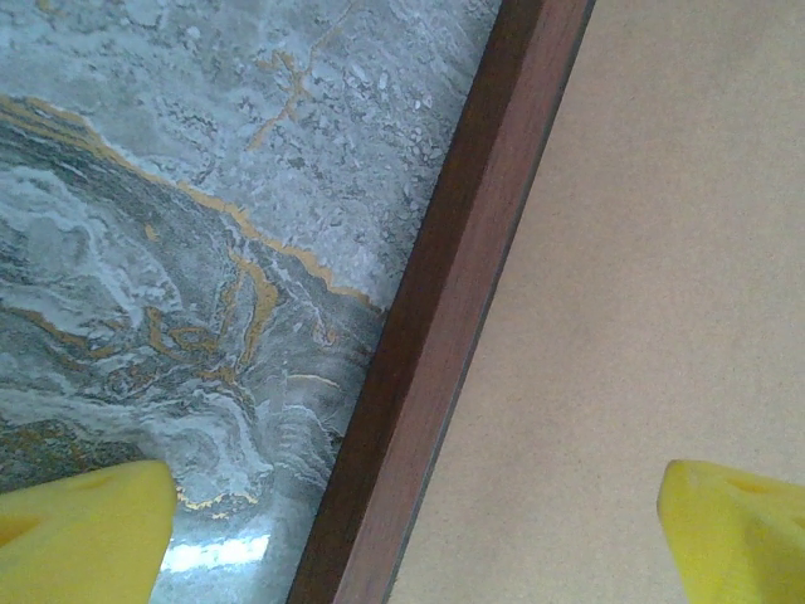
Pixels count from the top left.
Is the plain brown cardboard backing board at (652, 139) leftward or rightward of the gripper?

Should be right.

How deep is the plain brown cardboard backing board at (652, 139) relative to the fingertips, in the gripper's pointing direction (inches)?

5.1 in along the approach axis.

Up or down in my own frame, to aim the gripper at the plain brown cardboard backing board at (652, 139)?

It's up.

